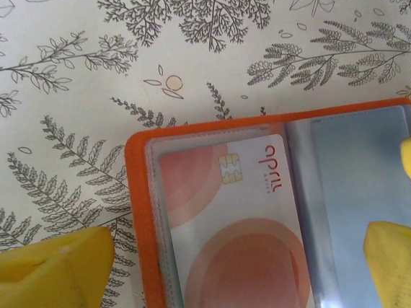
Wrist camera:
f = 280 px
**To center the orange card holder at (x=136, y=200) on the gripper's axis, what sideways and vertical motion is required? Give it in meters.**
left 0.038, then up 0.003

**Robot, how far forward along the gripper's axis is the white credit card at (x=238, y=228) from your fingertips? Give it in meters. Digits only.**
0.014

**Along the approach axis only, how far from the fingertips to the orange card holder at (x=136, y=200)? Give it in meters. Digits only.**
0.015

